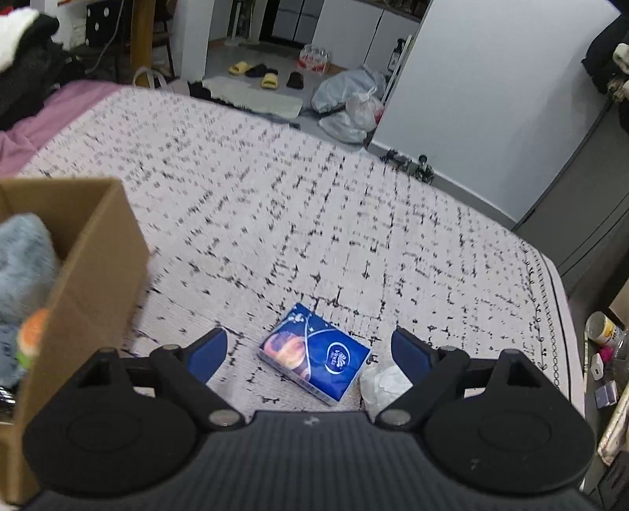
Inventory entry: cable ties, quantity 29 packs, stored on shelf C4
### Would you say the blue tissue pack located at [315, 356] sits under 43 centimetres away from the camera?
yes

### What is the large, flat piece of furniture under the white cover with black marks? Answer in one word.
Bed

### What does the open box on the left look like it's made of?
It looks like it's made of brown cardboard.

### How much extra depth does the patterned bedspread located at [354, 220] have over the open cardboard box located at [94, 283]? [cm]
21.5 centimetres

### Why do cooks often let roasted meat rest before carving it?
Resting helps the meat hold on to its juices, so less runs out when it's cut.

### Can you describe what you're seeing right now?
I see a bed with a black-and-white patterned cover, with a blue pack and a crumpled white wad between my gripper's fingers, an open cardboard box on the left, and shoes and plastic bags on the floor beyond.

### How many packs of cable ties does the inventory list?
29 packs

